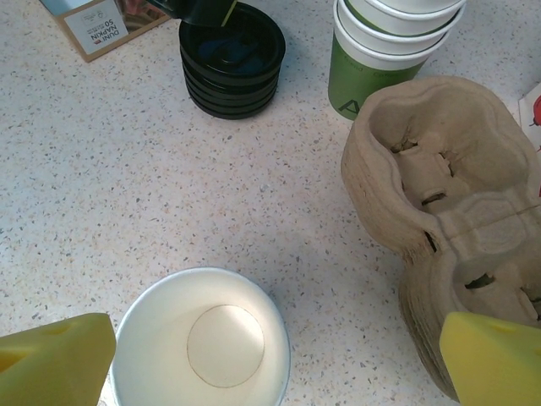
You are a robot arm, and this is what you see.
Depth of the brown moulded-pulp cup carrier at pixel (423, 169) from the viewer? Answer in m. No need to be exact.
0.25 m
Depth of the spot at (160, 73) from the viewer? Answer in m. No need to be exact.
0.35 m
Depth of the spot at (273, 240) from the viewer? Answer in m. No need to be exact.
0.29 m
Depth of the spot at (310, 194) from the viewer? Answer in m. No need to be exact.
0.31 m
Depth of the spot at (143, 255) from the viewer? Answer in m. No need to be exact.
0.29 m
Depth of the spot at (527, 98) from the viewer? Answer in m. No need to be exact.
0.33 m
